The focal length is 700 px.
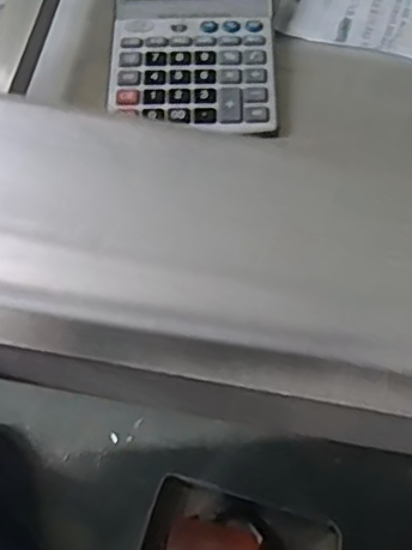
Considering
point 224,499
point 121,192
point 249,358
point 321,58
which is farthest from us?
point 224,499

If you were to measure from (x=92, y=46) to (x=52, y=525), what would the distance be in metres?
0.659

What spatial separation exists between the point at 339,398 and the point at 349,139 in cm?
21.0

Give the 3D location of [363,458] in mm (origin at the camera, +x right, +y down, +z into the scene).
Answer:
(234, 269, 1063)

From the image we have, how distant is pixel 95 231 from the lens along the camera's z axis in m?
0.356

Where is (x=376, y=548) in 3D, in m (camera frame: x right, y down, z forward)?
(0.250, 0.394, 1.057)

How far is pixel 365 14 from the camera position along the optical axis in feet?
2.096

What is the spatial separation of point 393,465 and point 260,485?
19.7cm

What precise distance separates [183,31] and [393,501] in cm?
76.5

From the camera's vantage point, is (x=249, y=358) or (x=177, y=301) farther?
(x=249, y=358)

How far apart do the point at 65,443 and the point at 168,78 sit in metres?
0.641

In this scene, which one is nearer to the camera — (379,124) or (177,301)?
(177,301)

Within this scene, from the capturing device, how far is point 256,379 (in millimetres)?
533

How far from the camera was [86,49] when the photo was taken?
69.7 cm

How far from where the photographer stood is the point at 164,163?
0.351 metres

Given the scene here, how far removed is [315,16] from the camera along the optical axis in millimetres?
639

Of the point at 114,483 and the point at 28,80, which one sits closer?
the point at 28,80

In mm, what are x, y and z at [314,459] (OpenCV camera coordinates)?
(161, 269, 1059)

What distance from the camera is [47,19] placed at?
0.592 metres

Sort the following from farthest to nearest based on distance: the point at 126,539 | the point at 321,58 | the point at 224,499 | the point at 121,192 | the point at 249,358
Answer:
the point at 126,539
the point at 224,499
the point at 321,58
the point at 249,358
the point at 121,192

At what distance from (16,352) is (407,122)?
37.2cm

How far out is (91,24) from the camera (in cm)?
70.5

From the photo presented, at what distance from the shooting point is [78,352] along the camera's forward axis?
21.65 inches
